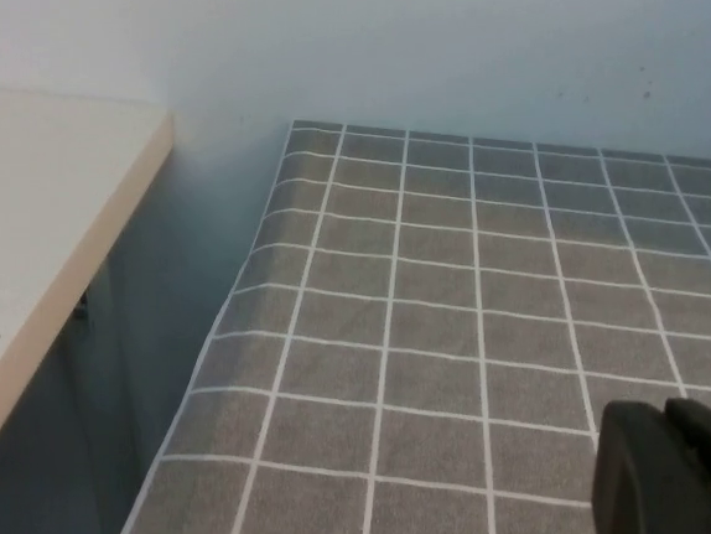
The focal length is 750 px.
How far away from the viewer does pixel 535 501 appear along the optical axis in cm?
31.4

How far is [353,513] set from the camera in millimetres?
305

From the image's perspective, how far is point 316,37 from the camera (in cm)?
57.1

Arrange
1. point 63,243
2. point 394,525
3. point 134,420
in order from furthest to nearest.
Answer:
point 134,420 > point 63,243 > point 394,525

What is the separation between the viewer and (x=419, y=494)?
31.4cm

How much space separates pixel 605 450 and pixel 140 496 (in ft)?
0.80

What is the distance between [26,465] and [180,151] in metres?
0.40

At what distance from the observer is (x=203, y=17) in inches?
22.39

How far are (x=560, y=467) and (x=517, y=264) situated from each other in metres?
0.16

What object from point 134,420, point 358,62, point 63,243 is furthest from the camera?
point 134,420

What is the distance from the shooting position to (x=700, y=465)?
0.291ft

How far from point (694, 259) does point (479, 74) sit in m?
0.21

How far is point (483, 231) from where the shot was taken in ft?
1.61

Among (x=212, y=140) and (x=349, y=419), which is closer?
(x=349, y=419)

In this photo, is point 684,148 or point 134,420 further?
point 134,420

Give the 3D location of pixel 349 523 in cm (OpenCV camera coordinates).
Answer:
(-0.2, 10.3, 30.1)

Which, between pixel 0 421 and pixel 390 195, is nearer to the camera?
pixel 0 421

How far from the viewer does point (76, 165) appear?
53.0 centimetres

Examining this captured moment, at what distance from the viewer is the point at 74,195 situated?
498 millimetres

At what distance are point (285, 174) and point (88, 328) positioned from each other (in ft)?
0.88

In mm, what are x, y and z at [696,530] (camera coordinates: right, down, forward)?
(34, 26, 75)

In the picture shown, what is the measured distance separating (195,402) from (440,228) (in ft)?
0.69

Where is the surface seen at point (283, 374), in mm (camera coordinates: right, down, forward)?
(-36, 53, 369)
